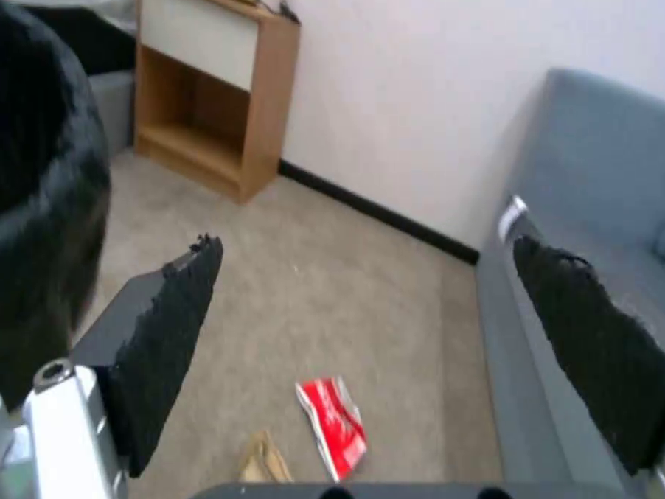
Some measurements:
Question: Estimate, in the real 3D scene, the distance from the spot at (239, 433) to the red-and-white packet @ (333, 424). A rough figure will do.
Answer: About 16 cm

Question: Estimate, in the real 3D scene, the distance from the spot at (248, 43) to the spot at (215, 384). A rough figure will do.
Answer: About 72 cm

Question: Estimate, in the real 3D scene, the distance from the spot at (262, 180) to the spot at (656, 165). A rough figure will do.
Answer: About 121 cm

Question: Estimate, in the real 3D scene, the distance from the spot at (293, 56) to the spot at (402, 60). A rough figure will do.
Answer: About 38 cm

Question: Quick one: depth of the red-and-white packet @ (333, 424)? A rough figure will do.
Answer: About 64 cm

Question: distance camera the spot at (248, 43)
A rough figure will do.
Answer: About 102 cm

